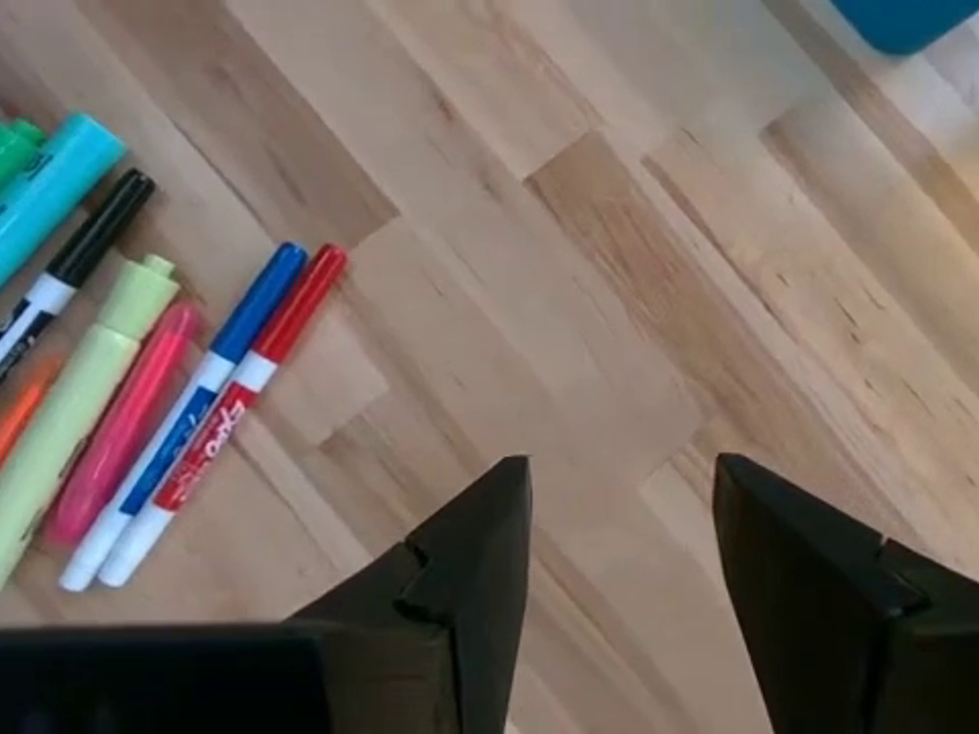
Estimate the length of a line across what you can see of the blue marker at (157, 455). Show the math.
True size ≈ 13.9 cm
Opposite edges: (68, 590), (297, 246)
Size in the image = √((297 − 68)² + (590 − 246)²) = 413 px
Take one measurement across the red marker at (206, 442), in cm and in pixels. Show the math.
True size ≈ 13.8 cm
Opposite edges: (109, 584), (339, 249)
Size in the image = √((339 − 109)² + (584 − 249)²) = 406 px
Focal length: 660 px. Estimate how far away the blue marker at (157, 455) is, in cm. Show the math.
Distance = focal length × true size / size in the image = 660 × 13.9 / 413 = 22.2 cm
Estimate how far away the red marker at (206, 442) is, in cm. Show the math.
Distance = focal length × true size / size in the image = 660 × 13.8 / 406 = 22.4 cm
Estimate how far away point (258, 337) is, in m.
0.236
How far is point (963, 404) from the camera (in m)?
0.278
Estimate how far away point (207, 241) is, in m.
0.246
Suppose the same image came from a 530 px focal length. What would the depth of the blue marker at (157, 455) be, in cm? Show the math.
Distance = focal length × true size / size in the image = 530 × 13.9 / 413 = 17.8 cm
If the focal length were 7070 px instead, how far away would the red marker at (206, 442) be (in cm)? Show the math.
Distance = focal length × true size / size in the image = 7070 × 13.8 / 406 = 240.3 cm
